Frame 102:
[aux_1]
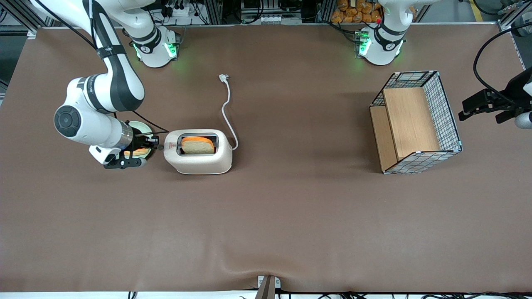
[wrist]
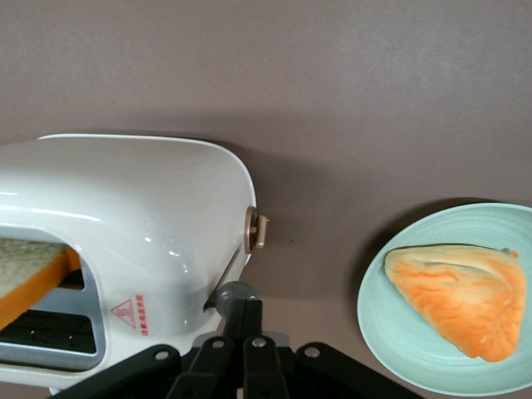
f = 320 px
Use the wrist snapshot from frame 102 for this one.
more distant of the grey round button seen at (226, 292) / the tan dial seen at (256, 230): the tan dial
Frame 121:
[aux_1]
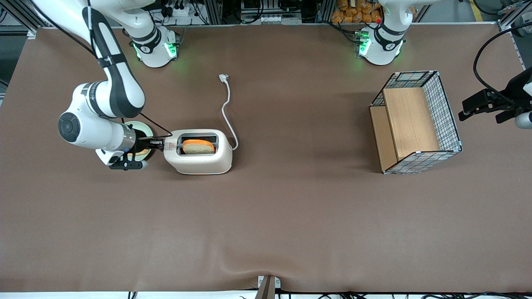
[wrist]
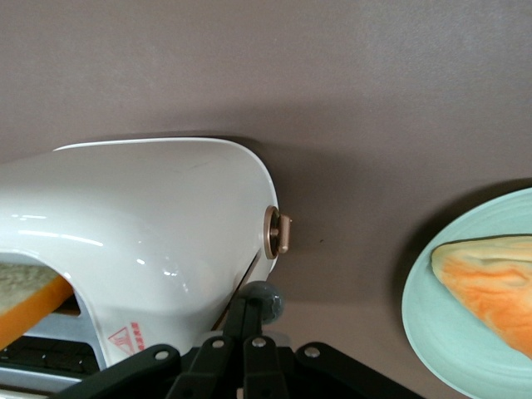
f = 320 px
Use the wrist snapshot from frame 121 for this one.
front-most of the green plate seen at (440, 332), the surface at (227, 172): the surface at (227, 172)
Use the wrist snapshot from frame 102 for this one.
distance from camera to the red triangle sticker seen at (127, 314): 16 centimeters
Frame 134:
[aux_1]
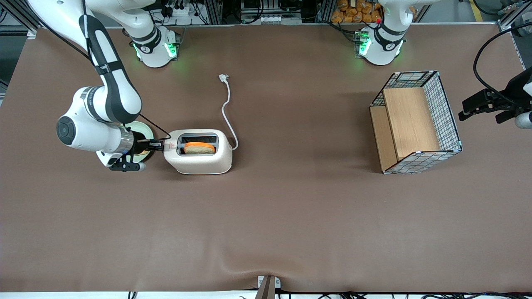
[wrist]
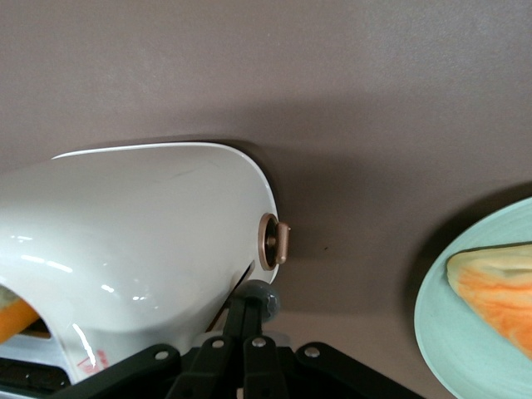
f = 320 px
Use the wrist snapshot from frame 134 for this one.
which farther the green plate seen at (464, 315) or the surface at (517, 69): the green plate seen at (464, 315)
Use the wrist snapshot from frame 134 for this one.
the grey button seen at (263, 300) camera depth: 15 centimeters
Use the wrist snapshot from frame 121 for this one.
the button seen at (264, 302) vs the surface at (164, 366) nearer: the surface at (164, 366)
